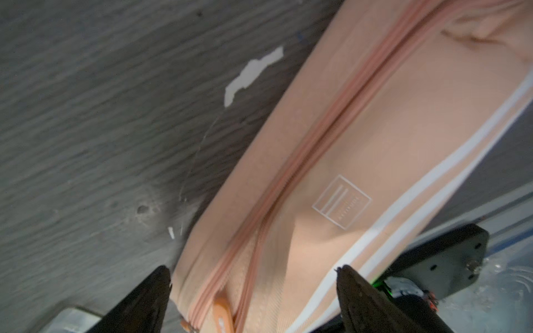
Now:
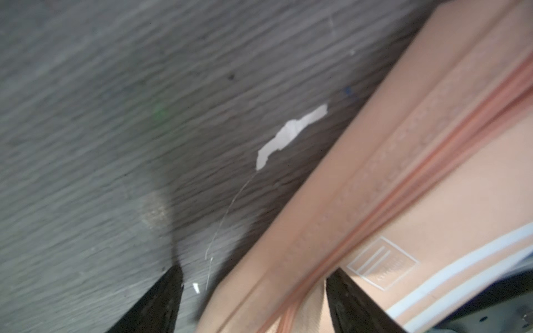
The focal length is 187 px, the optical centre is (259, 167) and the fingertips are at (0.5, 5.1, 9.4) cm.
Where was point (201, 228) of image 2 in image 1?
[174, 165]
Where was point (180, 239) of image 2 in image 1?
[155, 177]
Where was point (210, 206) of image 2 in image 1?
[183, 142]
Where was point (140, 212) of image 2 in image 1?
[117, 145]
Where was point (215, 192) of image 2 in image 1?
[187, 127]
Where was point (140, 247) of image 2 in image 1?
[115, 184]
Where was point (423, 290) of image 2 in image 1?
[377, 227]
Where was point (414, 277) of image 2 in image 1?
[368, 214]
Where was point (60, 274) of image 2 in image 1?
[34, 211]
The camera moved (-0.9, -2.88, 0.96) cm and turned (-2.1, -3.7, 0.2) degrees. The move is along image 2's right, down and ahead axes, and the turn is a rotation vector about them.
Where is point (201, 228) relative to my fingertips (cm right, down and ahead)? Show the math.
Match in image 1: (174, 165)
Lens distortion: small
Without the rotation = (174, 165) rotated by (2.1, 3.7, -0.2) degrees = (188, 159)
Disparity in y = 159 - 228 = -69 px
Pixels from centre = 159 - 167 = -8 px
Depth = (focal length * move down - pixels from centre * move ahead) / disparity = (187 * (-2.88) - (-8) * 0.96) / (-69) = (-538.56 - (-7.68)) / (-69) = -530.88 / (-69) = 7.7 cm
Right of the camera ≈ -2.4 cm
Down from the camera ≈ 2.3 cm
From the fingertips = (right, down, depth) - fingertips = (-2.4, 2.3, 7.7) - (0.5, 5.1, 9.4) = (-2.9, -2.8, -1.7) cm
If I closed now, would that point be between the fingertips? no
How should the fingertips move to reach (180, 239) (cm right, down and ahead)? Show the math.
Match in image 1: (155, 177)
Lens distortion: small
Without the rotation = (155, 177) rotated by (2.1, 3.7, -0.2) degrees = (170, 170)
Disparity in y = 170 - 239 = -69 px
Pixels from centre = 170 - 167 = 3 px
Depth = (focal length * move down - pixels from centre * move ahead) / disparity = (187 * (-2.88) - 3 * 0.96) / (-69) = (-538.56 - 2.88) / (-69) = -541.44 / (-69) = 7.8 cm
Right of the camera ≈ -3.3 cm
Down from the camera ≈ 2.8 cm
From the fingertips = (right, down, depth) - fingertips = (-3.3, 2.8, 7.8) - (0.5, 5.1, 9.4) = (-3.8, -2.3, -1.6) cm
If I closed now, would that point be between the fingertips? no
